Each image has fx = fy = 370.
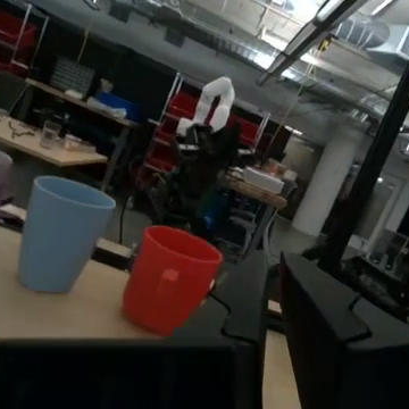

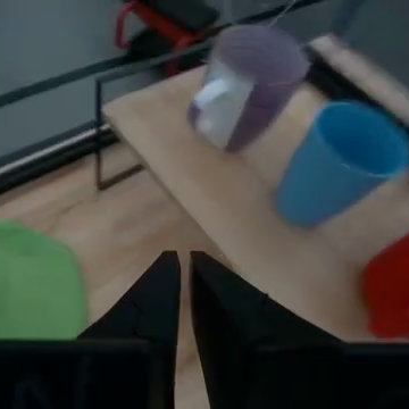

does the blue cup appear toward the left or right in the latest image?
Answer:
Right.
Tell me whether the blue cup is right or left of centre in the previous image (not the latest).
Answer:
Left.
